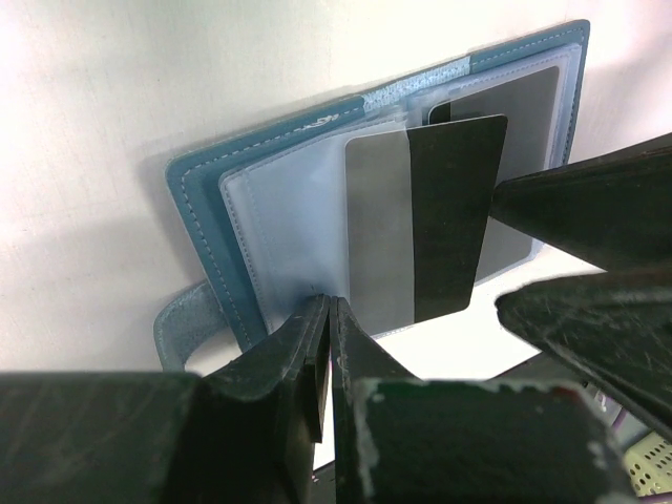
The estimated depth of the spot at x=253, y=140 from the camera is 10.6 centimetres.
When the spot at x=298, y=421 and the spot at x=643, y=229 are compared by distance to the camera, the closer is the spot at x=298, y=421.
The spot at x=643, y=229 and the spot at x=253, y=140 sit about 13.5 centimetres from each other.
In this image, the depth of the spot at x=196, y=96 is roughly 9.8 centimetres.
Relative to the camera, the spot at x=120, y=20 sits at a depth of 8.4 centimetres.
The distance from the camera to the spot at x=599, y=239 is 14.9 centimetres.
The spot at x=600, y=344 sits 9.5 centimetres from the camera.
